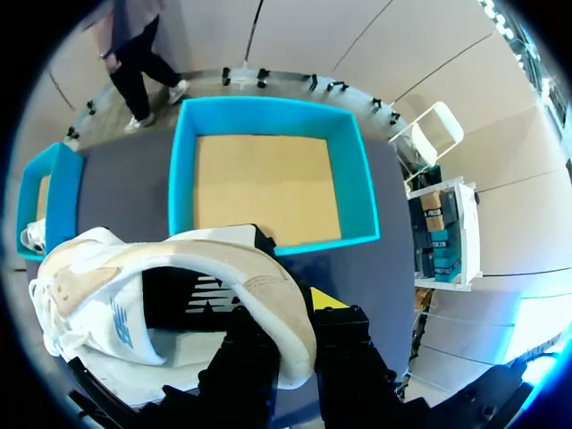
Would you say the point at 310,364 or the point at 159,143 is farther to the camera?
the point at 159,143

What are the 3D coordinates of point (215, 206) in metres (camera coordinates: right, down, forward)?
(-0.182, -0.029, 0.386)

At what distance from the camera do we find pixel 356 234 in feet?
1.375

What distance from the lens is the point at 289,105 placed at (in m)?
0.343

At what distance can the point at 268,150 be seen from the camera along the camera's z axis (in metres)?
0.444

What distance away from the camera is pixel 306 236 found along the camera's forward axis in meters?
0.448

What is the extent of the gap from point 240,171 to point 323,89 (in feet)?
5.614

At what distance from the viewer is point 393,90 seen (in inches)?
58.73

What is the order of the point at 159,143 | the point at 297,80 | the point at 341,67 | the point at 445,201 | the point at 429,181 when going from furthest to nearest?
the point at 429,181 > the point at 297,80 > the point at 341,67 > the point at 445,201 > the point at 159,143

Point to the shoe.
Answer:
(134, 286)

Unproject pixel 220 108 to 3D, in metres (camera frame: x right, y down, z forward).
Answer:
(-0.158, -0.226, 0.310)

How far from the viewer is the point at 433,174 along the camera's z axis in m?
1.646

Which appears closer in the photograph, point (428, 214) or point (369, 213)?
point (369, 213)

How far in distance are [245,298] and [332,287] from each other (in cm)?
42.9

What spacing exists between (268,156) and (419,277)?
1.608 meters

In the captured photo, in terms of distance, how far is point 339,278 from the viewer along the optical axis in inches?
18.40

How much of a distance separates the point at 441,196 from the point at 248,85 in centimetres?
181.7

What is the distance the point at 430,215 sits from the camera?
46.25 inches
